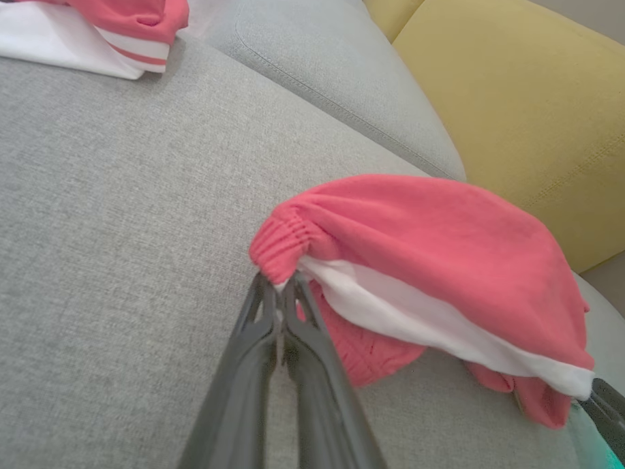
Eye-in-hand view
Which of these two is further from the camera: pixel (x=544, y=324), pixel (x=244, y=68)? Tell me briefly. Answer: Pixel (x=244, y=68) is further.
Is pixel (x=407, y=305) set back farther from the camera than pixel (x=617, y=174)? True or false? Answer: False.
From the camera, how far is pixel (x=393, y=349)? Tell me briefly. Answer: Maybe 13 cm.
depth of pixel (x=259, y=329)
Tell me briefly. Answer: Its depth is about 8 cm.
